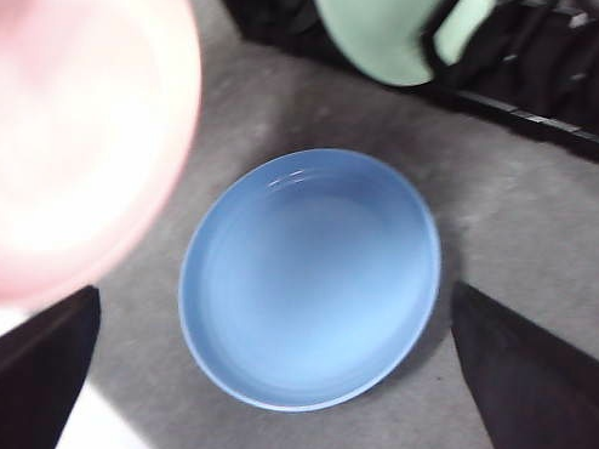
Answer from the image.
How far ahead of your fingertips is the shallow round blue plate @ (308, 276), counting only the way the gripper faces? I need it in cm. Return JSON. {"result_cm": 25.2}
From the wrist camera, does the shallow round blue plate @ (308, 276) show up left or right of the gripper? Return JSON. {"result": "right"}
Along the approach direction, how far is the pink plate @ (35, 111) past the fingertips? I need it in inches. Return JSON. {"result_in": 7.3}
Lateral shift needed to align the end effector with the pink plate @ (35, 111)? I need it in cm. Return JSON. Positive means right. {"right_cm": -13.1}
